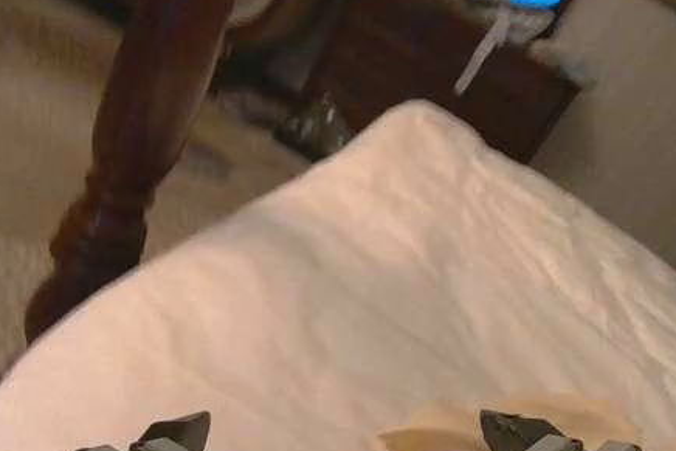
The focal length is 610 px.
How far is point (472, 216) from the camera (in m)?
0.939
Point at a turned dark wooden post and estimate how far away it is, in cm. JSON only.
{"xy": [168, 51], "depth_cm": 58.9}
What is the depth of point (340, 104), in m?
3.125
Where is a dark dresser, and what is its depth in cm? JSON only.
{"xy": [402, 42], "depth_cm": 293.7}
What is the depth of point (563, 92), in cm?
283.6
